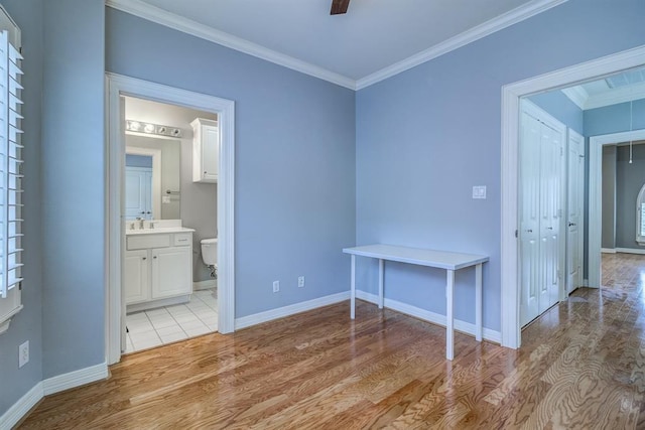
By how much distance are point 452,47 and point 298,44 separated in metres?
1.41

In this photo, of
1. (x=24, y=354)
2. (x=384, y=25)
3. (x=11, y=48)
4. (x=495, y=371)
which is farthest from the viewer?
(x=384, y=25)

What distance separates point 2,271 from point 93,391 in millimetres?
983

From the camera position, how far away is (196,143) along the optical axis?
4.18 meters

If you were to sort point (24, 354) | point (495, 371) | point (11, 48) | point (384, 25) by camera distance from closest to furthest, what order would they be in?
point (11, 48) < point (24, 354) < point (495, 371) < point (384, 25)

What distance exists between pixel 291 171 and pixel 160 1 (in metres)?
1.72

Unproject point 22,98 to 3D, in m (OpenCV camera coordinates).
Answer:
(-1.63, -0.64, 1.70)

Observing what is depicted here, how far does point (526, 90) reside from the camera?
94.4 inches

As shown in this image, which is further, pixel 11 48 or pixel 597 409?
pixel 597 409

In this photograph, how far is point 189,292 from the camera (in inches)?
147

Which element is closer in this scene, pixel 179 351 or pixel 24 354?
pixel 24 354

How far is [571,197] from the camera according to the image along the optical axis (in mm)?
4027

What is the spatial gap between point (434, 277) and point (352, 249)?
86 centimetres

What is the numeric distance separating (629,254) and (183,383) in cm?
968

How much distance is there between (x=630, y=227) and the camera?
24.6ft

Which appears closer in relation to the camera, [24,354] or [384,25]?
[24,354]

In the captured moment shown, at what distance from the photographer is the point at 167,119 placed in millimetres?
4047

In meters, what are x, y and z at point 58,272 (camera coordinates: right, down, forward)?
(-1.63, 0.35, 1.92)

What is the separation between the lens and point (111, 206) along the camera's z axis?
2229mm

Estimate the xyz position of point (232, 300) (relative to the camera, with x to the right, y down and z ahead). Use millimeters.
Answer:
(-824, 782, 2850)

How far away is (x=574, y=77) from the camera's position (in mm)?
2162

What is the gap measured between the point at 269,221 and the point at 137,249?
1522mm

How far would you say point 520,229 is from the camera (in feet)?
8.55
